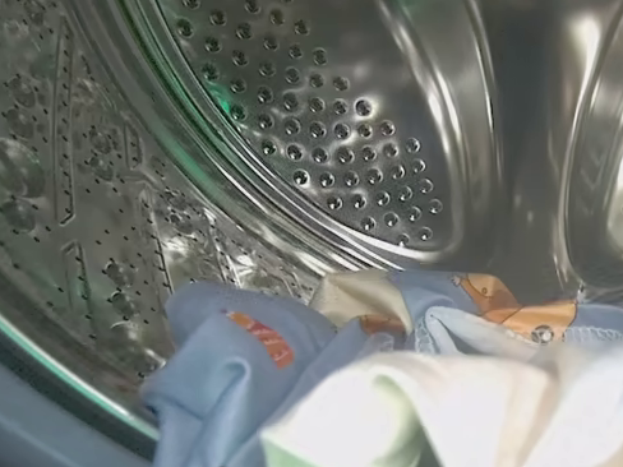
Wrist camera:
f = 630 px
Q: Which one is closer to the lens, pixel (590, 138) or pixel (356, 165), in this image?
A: Pixel (590, 138).
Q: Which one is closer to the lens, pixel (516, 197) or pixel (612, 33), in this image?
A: Pixel (612, 33).
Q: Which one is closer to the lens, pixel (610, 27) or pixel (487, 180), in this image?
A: Pixel (610, 27).
